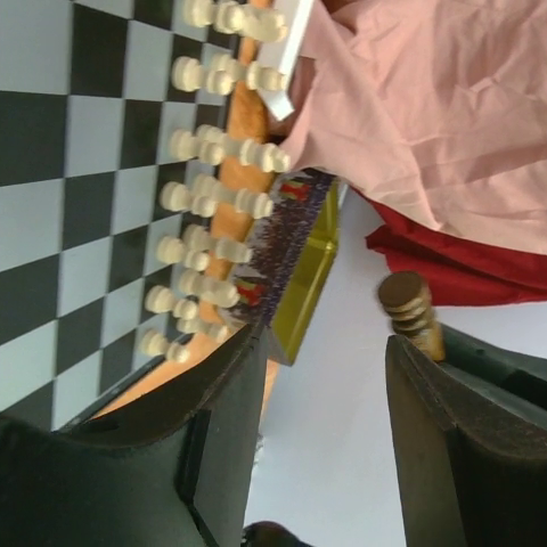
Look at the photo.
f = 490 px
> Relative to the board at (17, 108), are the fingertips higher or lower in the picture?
Lower.
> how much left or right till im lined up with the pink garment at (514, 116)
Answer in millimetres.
Right by 185 millimetres.
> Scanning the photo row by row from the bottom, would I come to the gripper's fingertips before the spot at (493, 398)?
No.
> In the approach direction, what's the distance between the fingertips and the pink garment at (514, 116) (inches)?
14.5 inches.
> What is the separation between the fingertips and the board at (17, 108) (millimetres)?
128 millimetres.
